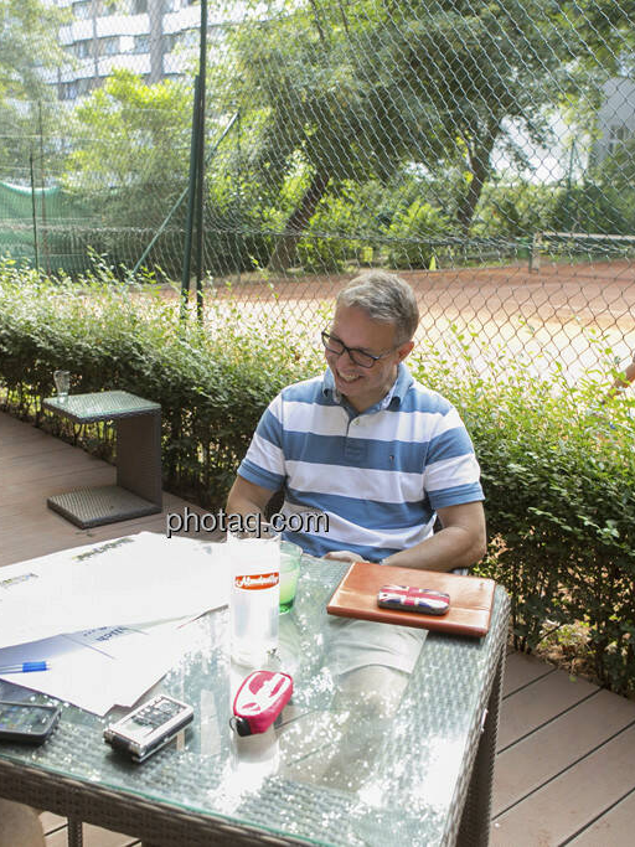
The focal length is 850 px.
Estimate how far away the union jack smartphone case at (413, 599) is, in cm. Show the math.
Edge pixels: (376, 595), (449, 605)
Actual size ~ 12.0 cm
Size in pixels = sqrt((449 - 376)**2 + (605 - 595)**2) = 74 px
Depth = focal length * actual size / size in pixels = 850 * 12.0 / 74 = 137.8 cm
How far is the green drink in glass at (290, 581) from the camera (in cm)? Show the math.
Edge pixels: (289, 542), (287, 612)
Actual size ~ 12.0 cm
Size in pixels = sqrt((289 - 287)**2 + (612 - 542)**2) = 70 px
Depth = focal length * actual size / size in pixels = 850 * 12.0 / 70 = 145.7 cm
